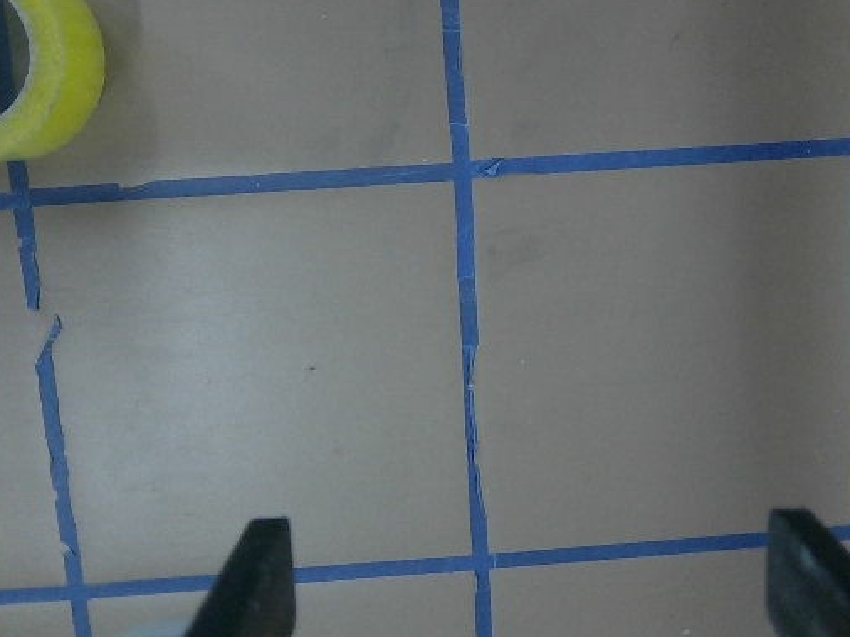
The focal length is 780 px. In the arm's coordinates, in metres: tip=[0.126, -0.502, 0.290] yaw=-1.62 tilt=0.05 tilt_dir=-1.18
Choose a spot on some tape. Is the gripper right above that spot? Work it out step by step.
Tape: pixel (68, 79)
Where the gripper would land: (467, 303)
Gap right in the picture ≈ -0.194 m
Gap up in the picture ≈ 0.125 m
Picture right, in the arm's axes = (cos(yaw), sin(yaw)) = (cos(-1.62), sin(-1.62)) = (-0.049, -0.999)
Picture up, in the arm's axes = (-sin(yaw), cos(yaw)) = (0.999, -0.049)
Move = gap right * picture right + gap up * picture up = -0.194 * (-0.049, -0.999) + 0.125 * (0.999, -0.049) = (0.134, 0.188) m
Goal = tip + move = (0.126, -0.502) + (0.134, 0.188) = (0.260, -0.314) m
Distance to move = sqrt(0.134^2 + 0.188^2) = 0.231 m
Lined up (within 0.02 m)? 0.231 >= 0.02, so no
